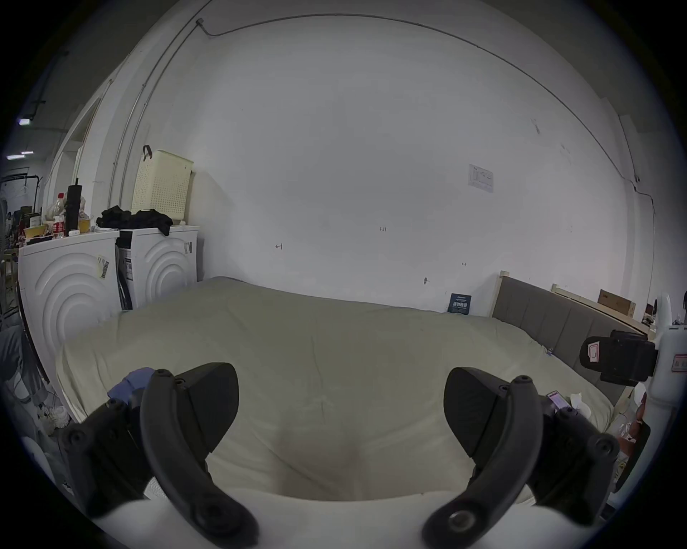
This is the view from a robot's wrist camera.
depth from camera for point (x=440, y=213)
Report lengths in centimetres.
~118.9 centimetres
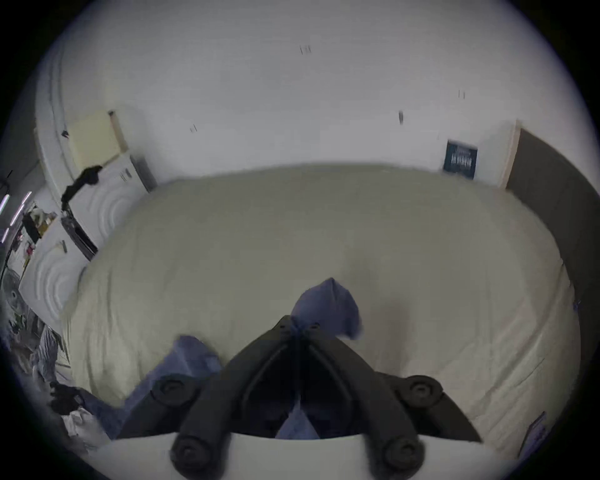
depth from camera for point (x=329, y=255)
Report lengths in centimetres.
~33.3 centimetres
